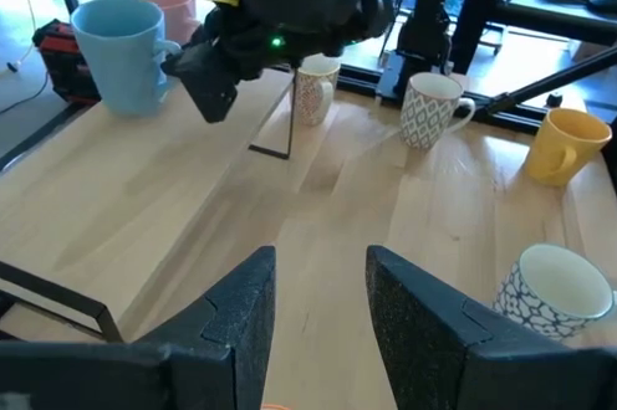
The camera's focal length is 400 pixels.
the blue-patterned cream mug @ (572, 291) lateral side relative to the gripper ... right
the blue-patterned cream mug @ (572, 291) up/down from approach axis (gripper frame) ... 17.8 cm down
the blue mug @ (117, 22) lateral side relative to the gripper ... left
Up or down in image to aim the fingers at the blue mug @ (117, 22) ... up
